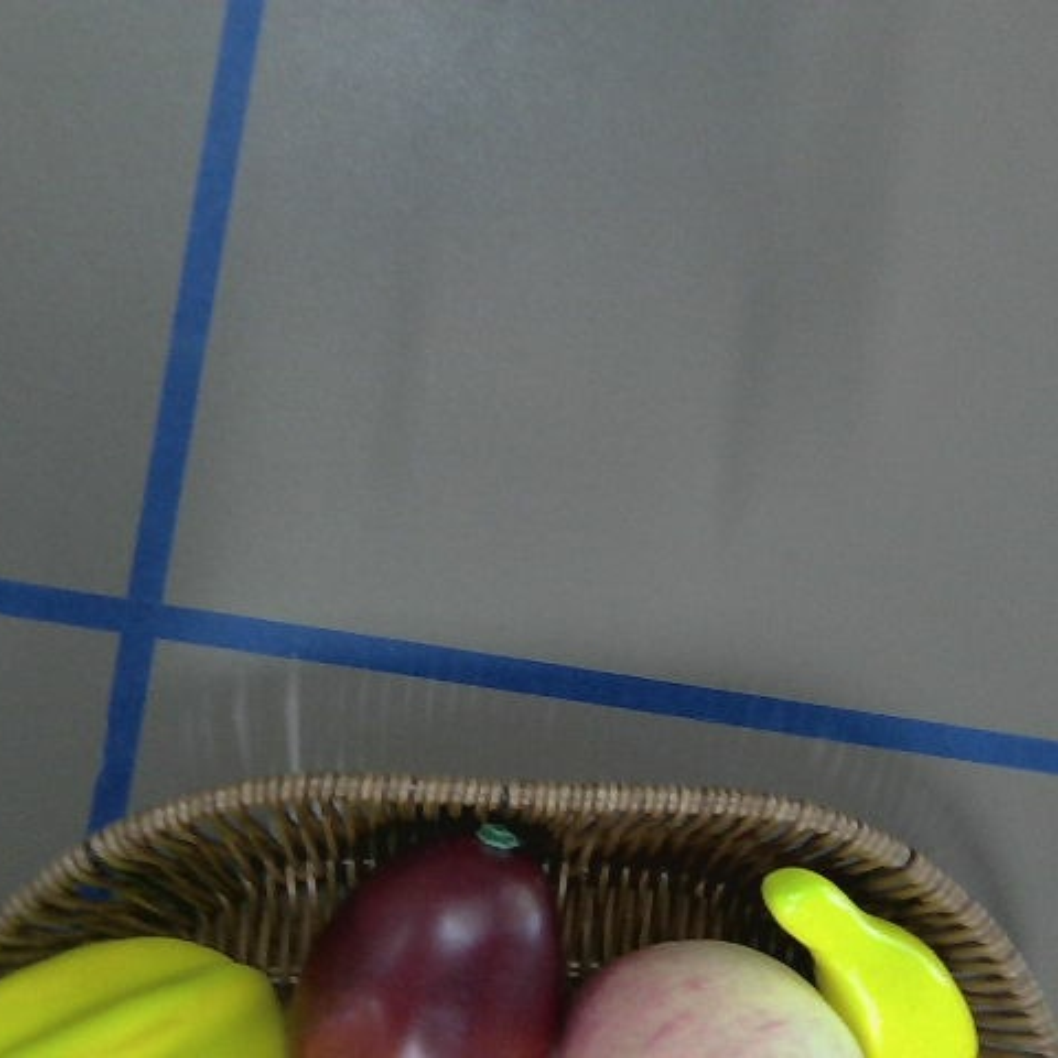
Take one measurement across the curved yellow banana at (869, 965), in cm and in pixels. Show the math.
Actual size ≈ 2.7 cm
Opposite edges: (825, 997), (914, 935)
Size in the image = √((914 - 825)² + (997 - 935)²) = 108 px
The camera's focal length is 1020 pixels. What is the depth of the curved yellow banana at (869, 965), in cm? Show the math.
Distance from the camera = focal length × actual size / size in the image = 1020 × 2.7 / 108 = 25.5 cm
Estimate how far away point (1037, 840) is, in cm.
31.0
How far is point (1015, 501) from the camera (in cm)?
30.0
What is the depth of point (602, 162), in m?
0.281
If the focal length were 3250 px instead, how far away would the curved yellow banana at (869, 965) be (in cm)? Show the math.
Distance from the camera = focal length × actual size / size in the image = 3250 × 2.7 / 108 = 81.2 cm
